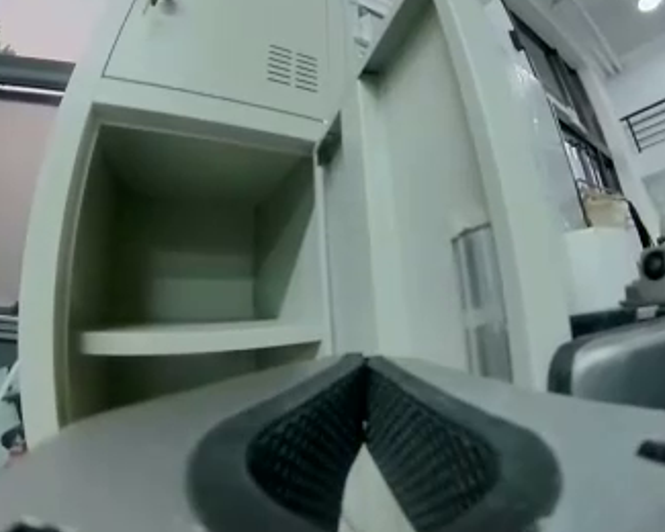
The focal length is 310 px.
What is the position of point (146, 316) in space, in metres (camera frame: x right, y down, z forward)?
(-0.366, 0.108, 0.582)

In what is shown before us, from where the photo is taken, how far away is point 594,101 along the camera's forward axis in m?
3.587

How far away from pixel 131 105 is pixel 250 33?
173 millimetres

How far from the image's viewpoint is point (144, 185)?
48.6cm

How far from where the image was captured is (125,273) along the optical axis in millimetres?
569

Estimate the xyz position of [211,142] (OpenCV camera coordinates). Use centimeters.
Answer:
(-13.6, -13.1, 31.3)

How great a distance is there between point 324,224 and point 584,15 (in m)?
5.546

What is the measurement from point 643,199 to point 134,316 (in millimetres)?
5931

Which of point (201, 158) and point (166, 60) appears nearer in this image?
point (166, 60)

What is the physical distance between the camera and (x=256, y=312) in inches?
25.93

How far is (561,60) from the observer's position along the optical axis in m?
3.406

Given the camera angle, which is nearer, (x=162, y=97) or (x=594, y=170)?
(x=162, y=97)

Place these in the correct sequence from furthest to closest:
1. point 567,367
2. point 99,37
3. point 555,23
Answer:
point 555,23
point 99,37
point 567,367

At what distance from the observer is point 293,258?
1.498ft

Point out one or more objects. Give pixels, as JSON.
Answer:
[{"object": "door", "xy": [463, 230]}]

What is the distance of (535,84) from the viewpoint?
0.853 m

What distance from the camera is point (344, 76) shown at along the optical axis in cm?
36.7

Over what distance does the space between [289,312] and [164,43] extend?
1.263 ft
